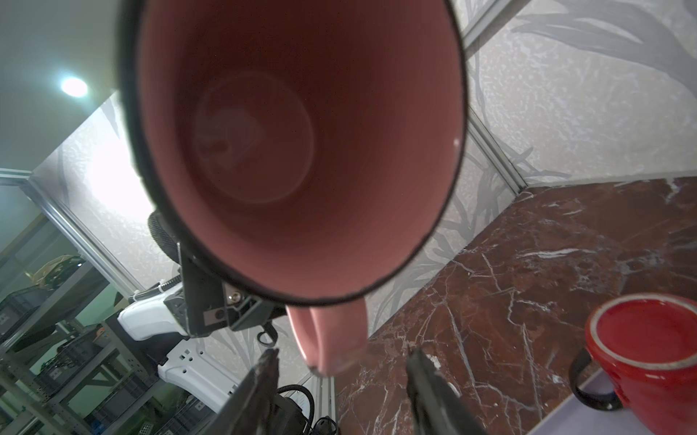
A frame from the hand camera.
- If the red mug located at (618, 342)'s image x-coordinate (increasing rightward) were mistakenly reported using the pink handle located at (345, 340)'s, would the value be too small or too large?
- too small
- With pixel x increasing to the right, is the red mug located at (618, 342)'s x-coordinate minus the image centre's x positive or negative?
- positive
